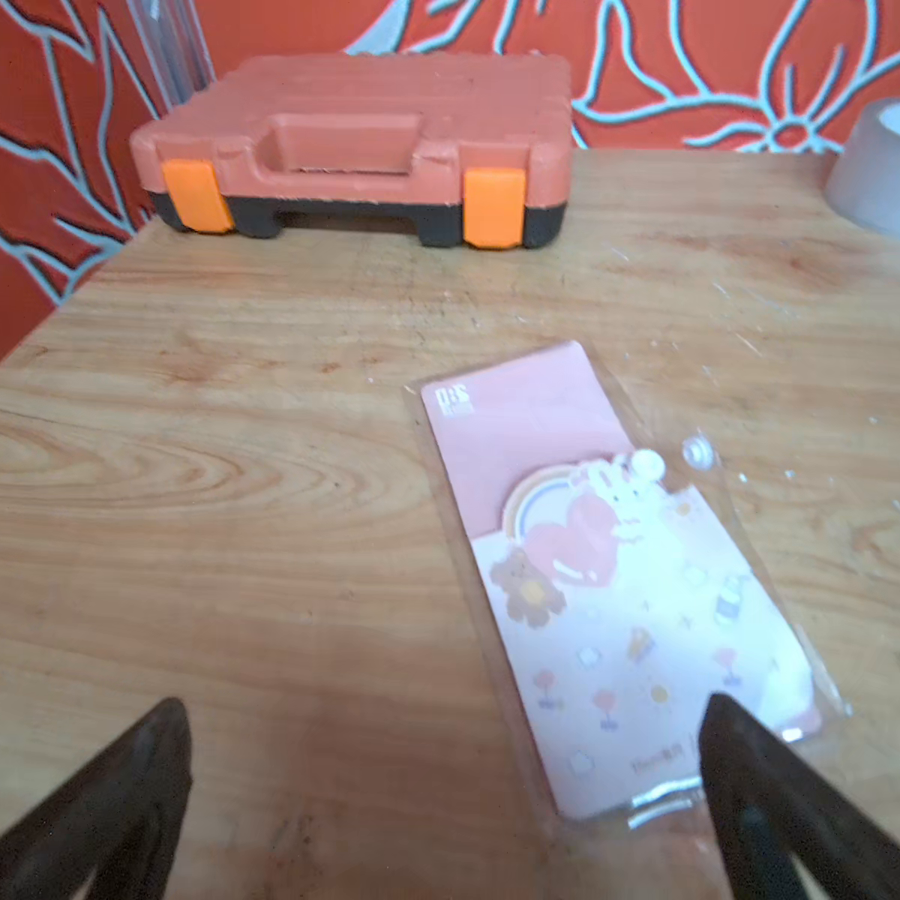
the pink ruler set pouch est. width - 7.9 centimeters.
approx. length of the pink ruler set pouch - 16.4 centimeters.
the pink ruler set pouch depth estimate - 16.0 centimeters.
